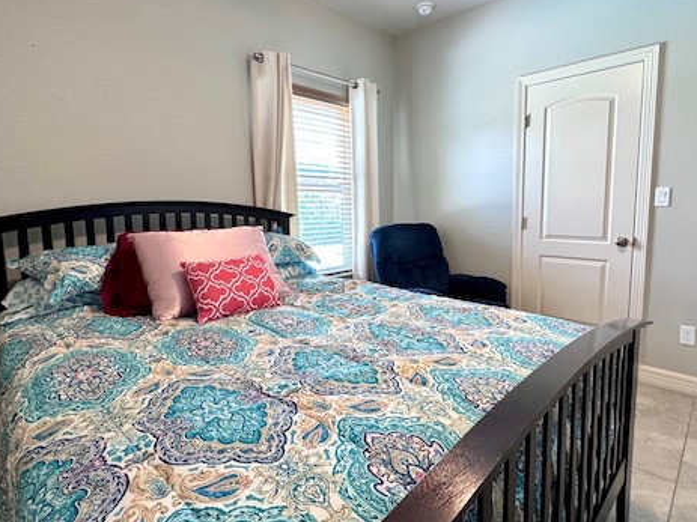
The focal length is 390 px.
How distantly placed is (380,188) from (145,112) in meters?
2.01

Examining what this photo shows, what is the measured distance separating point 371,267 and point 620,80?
217 cm

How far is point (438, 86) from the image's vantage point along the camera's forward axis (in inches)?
130

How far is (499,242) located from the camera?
3117 mm

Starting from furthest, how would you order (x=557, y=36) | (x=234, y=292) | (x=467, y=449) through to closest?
(x=557, y=36), (x=234, y=292), (x=467, y=449)

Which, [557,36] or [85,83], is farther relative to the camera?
[557,36]

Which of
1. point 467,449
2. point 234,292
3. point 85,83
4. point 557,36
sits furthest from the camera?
point 557,36

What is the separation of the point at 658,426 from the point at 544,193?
1.57 meters

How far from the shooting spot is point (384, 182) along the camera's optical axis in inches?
145

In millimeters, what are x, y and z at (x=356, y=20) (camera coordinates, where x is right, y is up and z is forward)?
(69, 1979, 3151)

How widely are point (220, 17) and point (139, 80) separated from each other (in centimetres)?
69

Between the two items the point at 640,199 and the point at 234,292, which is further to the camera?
the point at 640,199

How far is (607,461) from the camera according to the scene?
1273 mm

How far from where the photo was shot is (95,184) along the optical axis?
2119mm

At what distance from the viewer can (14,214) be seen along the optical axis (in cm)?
191

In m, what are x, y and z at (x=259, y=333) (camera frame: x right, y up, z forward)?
(-0.32, -0.26, 1.46)

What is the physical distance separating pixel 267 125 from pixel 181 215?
82 cm

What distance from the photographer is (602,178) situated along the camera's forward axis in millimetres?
2499

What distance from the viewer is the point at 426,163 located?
3491 millimetres

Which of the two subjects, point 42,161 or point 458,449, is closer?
point 458,449

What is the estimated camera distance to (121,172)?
86.3 inches

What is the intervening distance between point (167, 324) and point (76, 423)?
73 cm

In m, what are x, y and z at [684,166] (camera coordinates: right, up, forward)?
(1.96, 0.56, 2.20)
